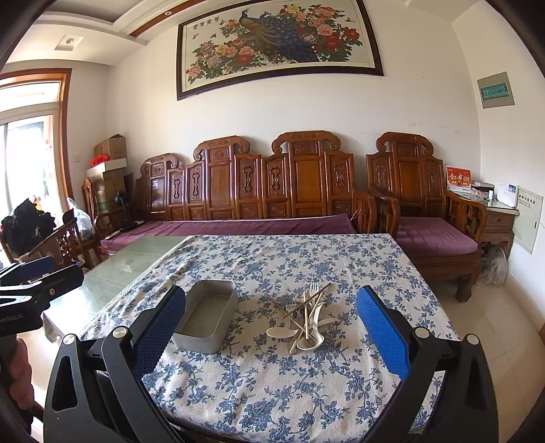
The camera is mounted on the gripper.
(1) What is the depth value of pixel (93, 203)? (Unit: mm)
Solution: Maybe 1506 mm.
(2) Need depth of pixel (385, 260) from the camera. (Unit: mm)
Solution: About 655 mm.
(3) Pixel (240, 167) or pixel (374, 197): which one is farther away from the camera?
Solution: Pixel (240, 167), by depth.
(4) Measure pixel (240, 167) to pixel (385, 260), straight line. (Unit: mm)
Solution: About 1311 mm apart.
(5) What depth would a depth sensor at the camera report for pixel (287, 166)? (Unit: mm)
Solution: Somewhere near 1537 mm.
